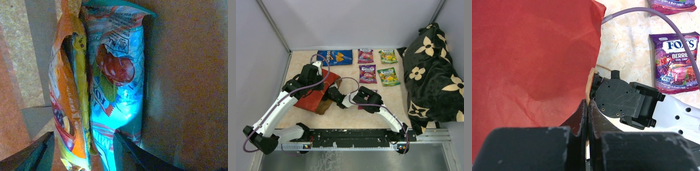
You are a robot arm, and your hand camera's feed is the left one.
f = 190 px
**Question:** What direction, left or right, puts the gripper in line with the orange packet @ column 67, row 89?
**Answer:** left

**Question:** Where does the teal packet @ column 121, row 89 sit, left or right, with respect to the gripper?
**Answer:** right

**Question:** Estimate how far from the lens the teal packet @ column 121, row 89 is.
**Answer:** 0.112 m

